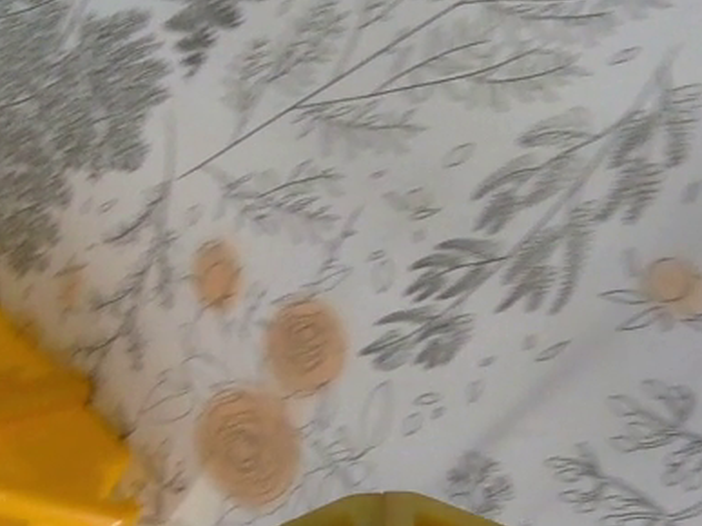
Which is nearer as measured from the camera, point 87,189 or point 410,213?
point 410,213

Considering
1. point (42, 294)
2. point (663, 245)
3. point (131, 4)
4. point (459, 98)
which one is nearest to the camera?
point (663, 245)

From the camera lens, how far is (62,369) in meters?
0.257

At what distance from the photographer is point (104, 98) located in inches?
9.71

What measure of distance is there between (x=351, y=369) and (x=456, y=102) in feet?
0.266

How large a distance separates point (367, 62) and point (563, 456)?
118 mm

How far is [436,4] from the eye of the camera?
0.618 feet

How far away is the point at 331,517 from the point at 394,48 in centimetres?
14.4

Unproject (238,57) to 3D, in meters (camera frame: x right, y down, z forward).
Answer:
(-0.035, -0.064, 0.219)

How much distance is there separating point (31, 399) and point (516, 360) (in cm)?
15.4

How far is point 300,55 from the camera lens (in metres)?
0.209

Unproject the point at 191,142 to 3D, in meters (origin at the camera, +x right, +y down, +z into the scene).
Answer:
(-0.051, -0.039, 0.230)

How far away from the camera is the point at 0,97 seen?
27.2 centimetres

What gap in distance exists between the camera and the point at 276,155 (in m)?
0.215

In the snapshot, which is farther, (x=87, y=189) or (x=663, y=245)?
(x=87, y=189)

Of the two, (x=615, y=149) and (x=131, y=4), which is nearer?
(x=615, y=149)

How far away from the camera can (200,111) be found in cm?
22.7

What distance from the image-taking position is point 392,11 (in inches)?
7.64

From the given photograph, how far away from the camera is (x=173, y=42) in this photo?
0.759 feet

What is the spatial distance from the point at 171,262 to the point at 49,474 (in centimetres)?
7.4

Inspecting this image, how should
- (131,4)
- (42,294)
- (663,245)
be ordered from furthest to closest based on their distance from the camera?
(42,294) > (131,4) > (663,245)

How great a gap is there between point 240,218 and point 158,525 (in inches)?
4.40

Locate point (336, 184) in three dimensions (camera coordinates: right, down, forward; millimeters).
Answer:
(-4, -23, 206)
